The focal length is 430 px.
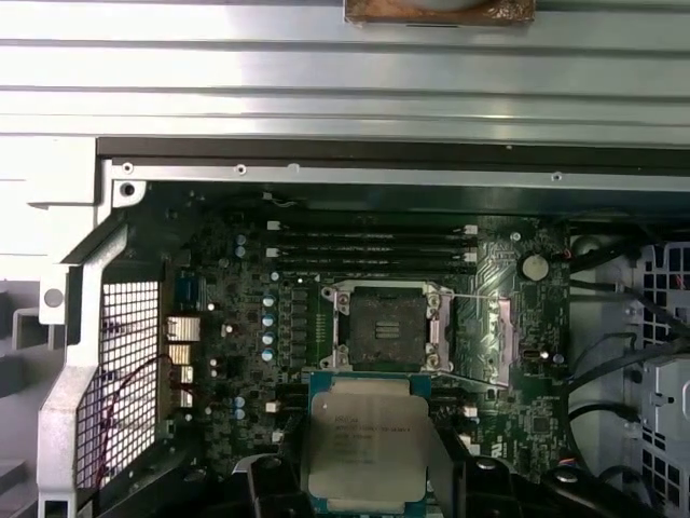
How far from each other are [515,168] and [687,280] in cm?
21.0

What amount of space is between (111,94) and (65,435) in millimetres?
294

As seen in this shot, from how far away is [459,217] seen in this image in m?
0.333

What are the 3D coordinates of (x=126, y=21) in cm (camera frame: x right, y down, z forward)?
(-18.6, -20.9, 36.3)

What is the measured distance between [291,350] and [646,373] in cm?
23.6

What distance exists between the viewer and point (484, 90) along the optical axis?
0.361m

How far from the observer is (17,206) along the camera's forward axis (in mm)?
356

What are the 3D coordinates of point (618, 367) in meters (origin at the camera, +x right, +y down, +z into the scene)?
(0.178, 0.066, 0.274)

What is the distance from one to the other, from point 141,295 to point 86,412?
9.3cm

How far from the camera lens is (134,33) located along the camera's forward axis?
36.2 cm

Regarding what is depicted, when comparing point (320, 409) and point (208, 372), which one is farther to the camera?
point (208, 372)

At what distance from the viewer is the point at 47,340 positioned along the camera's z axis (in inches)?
13.00

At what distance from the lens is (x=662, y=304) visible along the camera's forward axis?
1.050ft

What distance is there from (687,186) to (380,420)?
0.166 m

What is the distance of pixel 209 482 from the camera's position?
0.103 m

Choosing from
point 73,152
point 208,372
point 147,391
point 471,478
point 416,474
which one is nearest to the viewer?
point 471,478

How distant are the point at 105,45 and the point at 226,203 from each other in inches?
7.71

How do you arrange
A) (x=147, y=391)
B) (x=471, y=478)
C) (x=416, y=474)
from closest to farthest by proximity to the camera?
(x=471, y=478) → (x=416, y=474) → (x=147, y=391)

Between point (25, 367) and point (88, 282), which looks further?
point (25, 367)

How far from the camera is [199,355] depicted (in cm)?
32.7

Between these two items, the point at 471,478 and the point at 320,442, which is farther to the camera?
the point at 320,442

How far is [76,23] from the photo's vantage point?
36.3cm

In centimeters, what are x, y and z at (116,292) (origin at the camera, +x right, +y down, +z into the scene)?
(-12.8, 1.6, 24.0)
